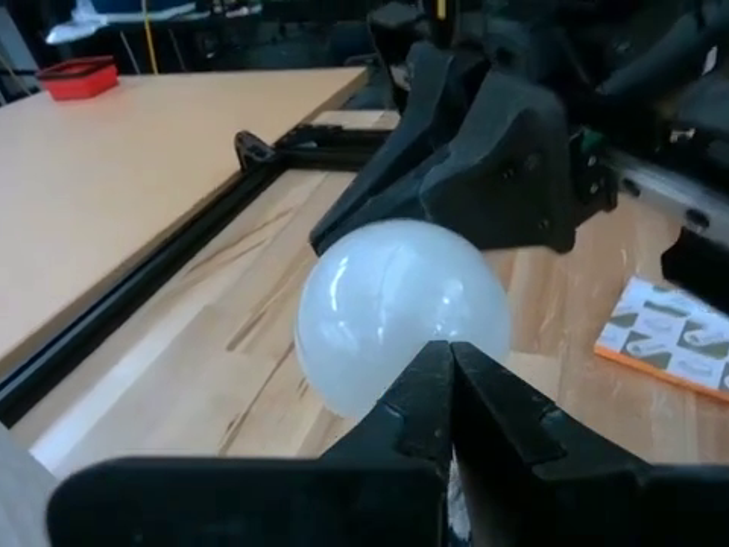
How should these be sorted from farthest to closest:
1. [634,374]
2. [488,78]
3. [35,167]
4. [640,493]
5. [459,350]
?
[35,167] > [634,374] > [488,78] > [459,350] > [640,493]

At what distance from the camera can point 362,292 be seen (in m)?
0.129

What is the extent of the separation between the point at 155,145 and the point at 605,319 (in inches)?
25.45

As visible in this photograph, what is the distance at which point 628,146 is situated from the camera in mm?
132

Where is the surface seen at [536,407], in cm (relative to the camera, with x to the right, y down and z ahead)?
(2.5, 2.0, 7.0)

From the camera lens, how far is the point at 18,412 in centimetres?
31.6

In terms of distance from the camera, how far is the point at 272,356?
1.063ft

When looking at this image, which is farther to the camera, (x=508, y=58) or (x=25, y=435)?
(x=25, y=435)

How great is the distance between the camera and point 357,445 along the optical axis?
0.061m

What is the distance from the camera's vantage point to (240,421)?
0.285 meters

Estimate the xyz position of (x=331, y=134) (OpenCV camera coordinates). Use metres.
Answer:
(-0.037, -0.161, 0.575)

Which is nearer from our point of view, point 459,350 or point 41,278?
point 459,350

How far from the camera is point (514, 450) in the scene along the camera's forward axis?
6.0cm

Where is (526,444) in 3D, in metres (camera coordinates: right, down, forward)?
(0.020, 0.021, 0.060)

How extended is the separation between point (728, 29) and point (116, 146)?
0.760m

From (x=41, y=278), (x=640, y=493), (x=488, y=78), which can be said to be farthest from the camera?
(x=41, y=278)

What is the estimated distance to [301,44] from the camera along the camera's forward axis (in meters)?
2.187

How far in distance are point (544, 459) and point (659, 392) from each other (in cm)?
24.5

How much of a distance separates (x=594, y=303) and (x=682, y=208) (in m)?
0.217

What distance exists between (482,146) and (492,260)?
0.241m

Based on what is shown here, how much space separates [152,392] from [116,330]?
8.4 cm

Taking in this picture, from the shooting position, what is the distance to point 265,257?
0.421 meters

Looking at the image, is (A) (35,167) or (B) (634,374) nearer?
(B) (634,374)
